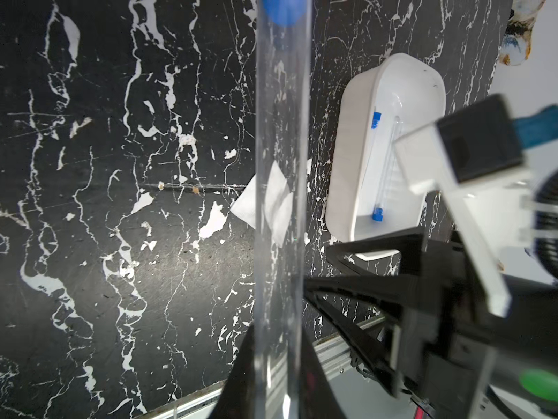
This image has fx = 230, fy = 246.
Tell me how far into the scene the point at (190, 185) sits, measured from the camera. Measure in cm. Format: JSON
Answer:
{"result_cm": 24.2}
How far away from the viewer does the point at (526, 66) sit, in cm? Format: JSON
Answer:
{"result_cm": 55.9}
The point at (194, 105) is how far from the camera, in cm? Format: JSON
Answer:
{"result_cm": 22.6}
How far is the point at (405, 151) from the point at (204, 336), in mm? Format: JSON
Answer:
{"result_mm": 298}
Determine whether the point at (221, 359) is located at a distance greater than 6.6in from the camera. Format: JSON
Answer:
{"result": true}
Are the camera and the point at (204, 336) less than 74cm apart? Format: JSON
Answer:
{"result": true}
